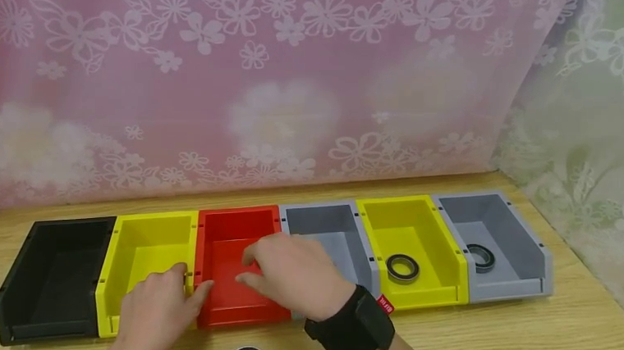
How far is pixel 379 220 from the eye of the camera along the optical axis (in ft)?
2.396

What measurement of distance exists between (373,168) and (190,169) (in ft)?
1.049

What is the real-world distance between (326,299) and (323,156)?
0.352 meters

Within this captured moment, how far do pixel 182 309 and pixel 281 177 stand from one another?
325mm

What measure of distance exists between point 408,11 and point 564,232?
49.0cm

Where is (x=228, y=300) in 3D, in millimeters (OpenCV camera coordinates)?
(-123, 206, 579)

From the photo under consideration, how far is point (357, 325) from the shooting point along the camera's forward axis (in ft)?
1.166

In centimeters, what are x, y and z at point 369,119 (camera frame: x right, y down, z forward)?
(9.1, -9.8, 63.2)

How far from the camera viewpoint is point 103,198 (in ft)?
2.292

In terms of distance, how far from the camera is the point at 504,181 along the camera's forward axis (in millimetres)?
810

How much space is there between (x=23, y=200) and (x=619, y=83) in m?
0.935

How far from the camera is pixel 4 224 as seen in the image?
67.7cm

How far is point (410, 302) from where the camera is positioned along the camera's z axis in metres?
0.554

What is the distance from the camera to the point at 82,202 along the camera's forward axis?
0.708 metres

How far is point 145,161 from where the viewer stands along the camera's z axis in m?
0.630

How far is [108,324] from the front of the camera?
1.614 ft

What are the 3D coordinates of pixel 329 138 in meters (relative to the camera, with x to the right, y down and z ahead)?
(0.029, -0.067, 0.650)
